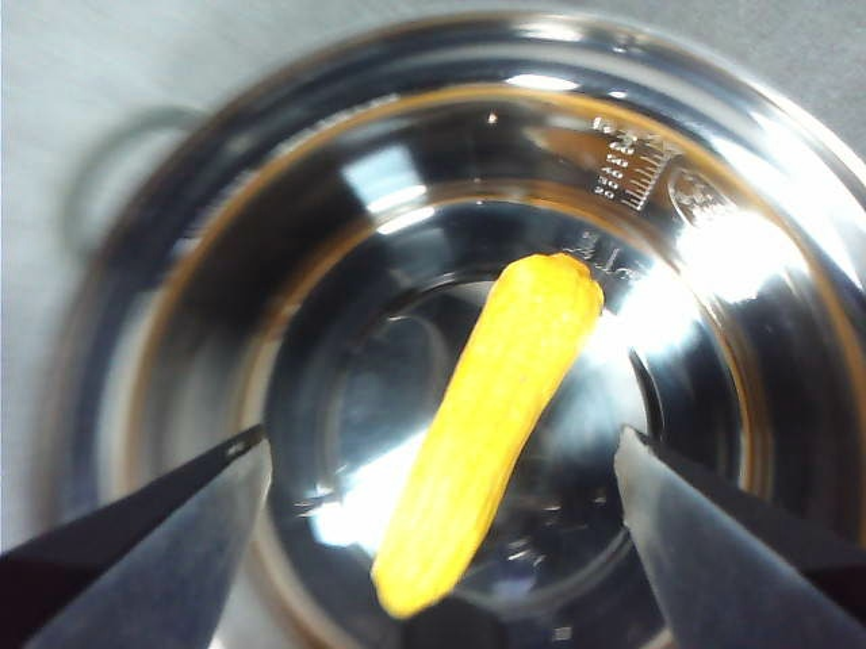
Operator: How far am I from the open steamer, measured at the fingertips?
[a] 0.22m
[b] 0.10m
Robot: [b]
Operator: Is the yellow corn positioned to the left or right of the gripper in this frame?
[a] left
[b] right
Robot: [b]
